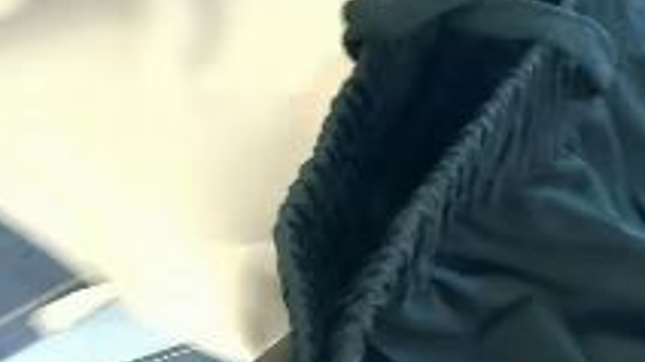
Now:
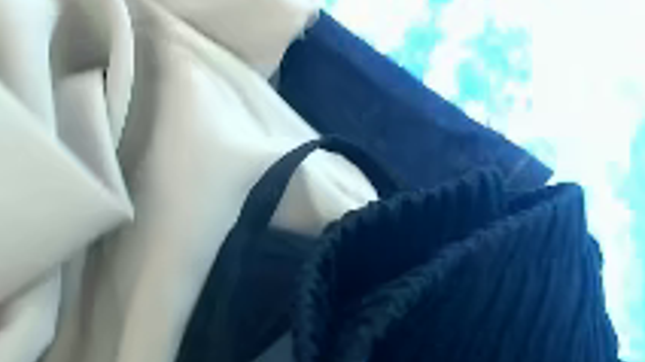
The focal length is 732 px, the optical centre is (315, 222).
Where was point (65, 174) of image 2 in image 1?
out of view
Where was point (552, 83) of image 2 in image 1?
out of view
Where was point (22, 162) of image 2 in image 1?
out of view
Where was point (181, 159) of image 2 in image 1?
out of view
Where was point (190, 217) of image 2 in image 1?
out of view
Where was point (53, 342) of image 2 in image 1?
out of view
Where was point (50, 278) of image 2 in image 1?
out of view
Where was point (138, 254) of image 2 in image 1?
out of view
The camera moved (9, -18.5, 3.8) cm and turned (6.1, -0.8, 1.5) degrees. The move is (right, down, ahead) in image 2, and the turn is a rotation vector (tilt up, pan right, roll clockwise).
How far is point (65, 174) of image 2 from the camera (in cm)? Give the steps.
Match in image 1: out of view, so can't triangulate
Estimated depth ≈ 21.8 cm
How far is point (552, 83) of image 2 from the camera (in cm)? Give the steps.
Match in image 1: out of view, so can't triangulate
Estimated depth ≈ 34.8 cm
